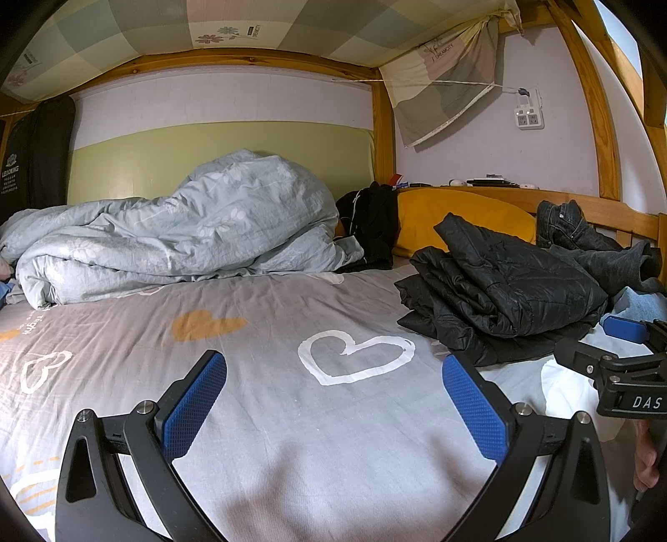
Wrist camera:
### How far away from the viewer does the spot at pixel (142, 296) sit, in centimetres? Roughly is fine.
47 cm

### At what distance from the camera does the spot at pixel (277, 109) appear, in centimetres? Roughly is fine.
90 cm

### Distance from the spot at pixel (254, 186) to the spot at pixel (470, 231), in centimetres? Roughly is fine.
52 cm

